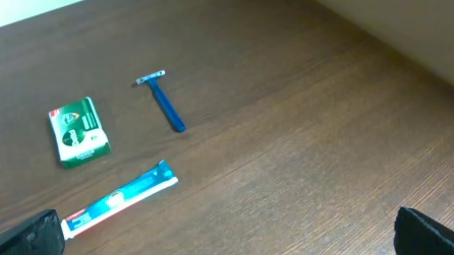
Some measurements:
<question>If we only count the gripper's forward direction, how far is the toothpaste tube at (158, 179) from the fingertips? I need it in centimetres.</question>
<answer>Depth-wise, along the approach, the toothpaste tube at (158, 179) lies in front of the fingers by 24.2 centimetres.</answer>
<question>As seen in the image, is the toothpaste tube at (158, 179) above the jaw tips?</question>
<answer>Yes.</answer>
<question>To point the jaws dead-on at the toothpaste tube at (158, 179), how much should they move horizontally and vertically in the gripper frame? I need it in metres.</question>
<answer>In the gripper frame, pointing the fingers straight at the toothpaste tube at (158, 179) calls for a shift of 0.073 metres left and 0.164 metres down.</answer>
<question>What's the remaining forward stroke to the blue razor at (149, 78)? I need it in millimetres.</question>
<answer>Only counting the approach direction, the blue razor at (149, 78) is forward of the fingertip plane by 400 millimetres.</answer>
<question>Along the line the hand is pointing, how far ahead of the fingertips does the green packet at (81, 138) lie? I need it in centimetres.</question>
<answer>Measured along the approach axis, the fingertips are short of the green packet at (81, 138) by 27.8 centimetres.</answer>
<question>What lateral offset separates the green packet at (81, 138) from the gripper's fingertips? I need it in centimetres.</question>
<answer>The sideways correction needed to align the end effector with the green packet at (81, 138) is 17.1 centimetres left.</answer>
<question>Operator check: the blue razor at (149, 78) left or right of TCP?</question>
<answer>Aligning the TCP with the blue razor at (149, 78) requires a shift to the left.</answer>
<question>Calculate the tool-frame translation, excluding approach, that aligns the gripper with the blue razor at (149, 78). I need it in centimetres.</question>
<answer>The in-plane displacement from the gripper axis to the blue razor at (149, 78) amounts to 11.0 centimetres left and 9.6 centimetres down.</answer>
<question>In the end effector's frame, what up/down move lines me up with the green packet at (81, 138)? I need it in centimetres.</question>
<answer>The gripper's vertical error to the green packet at (81, 138), expressed in its own frame, is 13.1 centimetres down.</answer>
